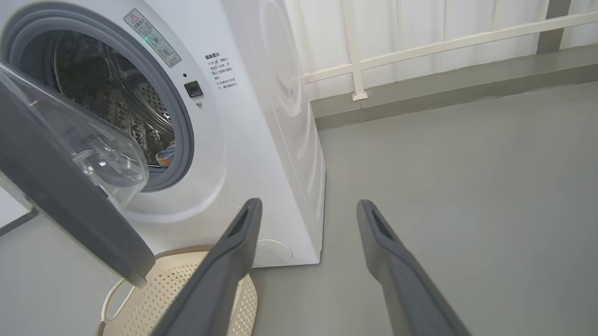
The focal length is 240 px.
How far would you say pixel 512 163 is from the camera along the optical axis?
0.658 meters

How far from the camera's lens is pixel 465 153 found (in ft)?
2.470

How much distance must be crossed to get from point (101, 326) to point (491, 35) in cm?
154.4

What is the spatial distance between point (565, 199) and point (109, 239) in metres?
0.849

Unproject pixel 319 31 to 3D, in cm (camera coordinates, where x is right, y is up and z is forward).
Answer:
(8.8, 59.2, 102.3)

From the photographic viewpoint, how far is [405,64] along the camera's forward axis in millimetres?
1124

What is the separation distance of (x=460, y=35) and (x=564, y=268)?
3.197ft

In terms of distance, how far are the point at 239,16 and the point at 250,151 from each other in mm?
194

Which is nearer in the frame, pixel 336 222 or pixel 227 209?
pixel 227 209

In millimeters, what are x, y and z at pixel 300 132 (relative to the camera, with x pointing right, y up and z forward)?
(4, 82, 554)

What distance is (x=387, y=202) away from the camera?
68.1 centimetres

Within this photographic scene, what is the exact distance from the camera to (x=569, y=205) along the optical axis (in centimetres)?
50.2

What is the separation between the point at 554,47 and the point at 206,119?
5.139 feet

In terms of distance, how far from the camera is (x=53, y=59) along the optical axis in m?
0.412

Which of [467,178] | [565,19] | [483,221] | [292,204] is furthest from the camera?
[565,19]

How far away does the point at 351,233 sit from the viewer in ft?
2.057

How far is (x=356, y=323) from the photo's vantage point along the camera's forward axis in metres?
0.448

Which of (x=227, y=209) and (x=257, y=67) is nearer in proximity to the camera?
(x=257, y=67)

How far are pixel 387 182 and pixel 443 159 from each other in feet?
0.655

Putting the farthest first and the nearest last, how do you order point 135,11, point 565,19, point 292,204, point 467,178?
point 565,19 > point 467,178 > point 292,204 > point 135,11

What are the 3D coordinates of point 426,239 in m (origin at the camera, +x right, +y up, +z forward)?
(0.296, -0.165, 0.550)

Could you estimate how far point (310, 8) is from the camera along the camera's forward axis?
3.202 feet

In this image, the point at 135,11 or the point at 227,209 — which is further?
the point at 227,209
